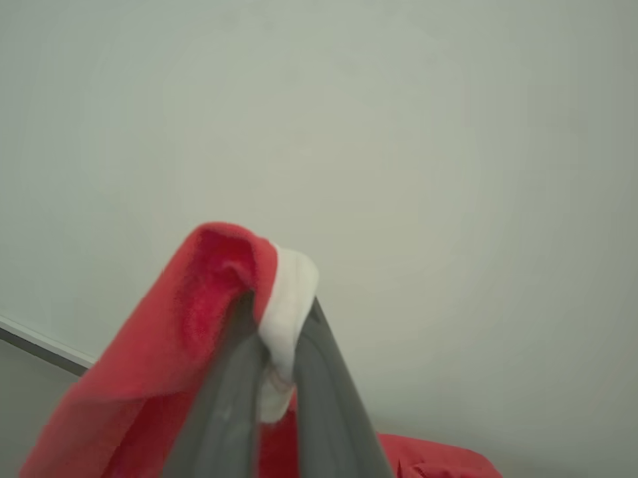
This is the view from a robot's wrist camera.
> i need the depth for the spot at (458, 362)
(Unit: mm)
548 millimetres
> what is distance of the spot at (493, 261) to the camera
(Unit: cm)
51.2 centimetres
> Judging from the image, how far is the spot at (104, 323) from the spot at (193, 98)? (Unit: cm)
41.3 centimetres
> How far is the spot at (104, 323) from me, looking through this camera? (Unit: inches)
20.7 inches
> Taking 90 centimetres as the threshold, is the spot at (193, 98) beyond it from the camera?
no
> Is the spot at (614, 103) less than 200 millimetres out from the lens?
no
